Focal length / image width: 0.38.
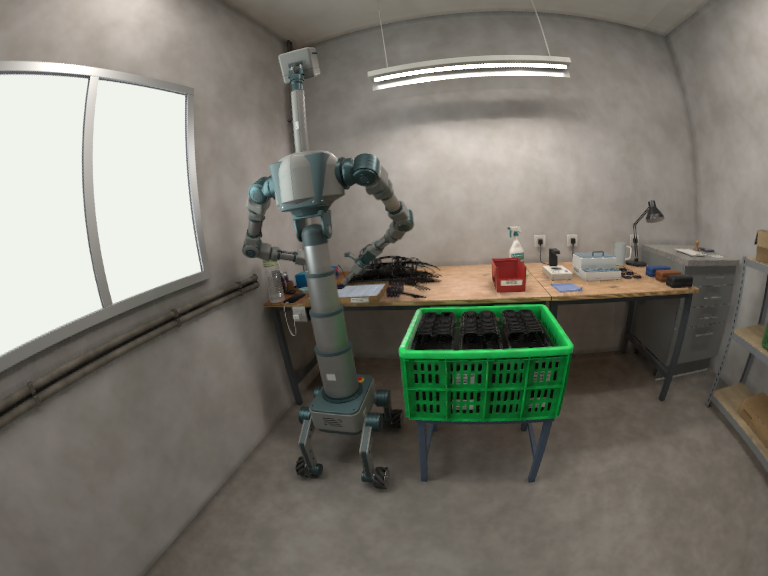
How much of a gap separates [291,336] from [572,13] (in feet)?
10.62

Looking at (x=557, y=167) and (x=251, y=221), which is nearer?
(x=251, y=221)

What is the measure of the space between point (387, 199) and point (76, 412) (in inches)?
56.54

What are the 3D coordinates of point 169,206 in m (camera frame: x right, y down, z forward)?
(-0.913, -0.347, 0.988)

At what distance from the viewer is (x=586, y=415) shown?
1.31 m

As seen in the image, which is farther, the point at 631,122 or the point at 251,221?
the point at 631,122

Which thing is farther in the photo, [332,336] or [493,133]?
[493,133]

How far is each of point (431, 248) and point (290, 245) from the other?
0.98m

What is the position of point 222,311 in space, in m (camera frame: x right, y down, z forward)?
(-0.811, 0.118, 1.323)

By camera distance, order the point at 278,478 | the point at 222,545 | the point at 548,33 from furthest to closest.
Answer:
the point at 548,33 → the point at 278,478 → the point at 222,545

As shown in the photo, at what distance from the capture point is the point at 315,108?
76.86 inches

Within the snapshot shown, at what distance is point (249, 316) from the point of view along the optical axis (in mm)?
1523

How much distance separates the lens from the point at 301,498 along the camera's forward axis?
1088 mm

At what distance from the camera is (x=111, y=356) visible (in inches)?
27.49

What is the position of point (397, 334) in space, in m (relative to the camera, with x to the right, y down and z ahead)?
(0.107, 0.367, 2.303)

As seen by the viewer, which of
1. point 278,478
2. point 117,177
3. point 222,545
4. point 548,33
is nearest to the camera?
point 117,177

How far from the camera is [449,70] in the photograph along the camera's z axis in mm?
1389

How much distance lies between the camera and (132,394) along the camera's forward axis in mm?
779

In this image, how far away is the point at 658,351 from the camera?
136.4cm

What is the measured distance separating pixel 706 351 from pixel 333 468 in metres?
2.57

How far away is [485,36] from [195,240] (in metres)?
2.27

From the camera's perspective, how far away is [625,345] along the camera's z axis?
175.1cm

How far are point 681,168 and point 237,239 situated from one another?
3.17 meters
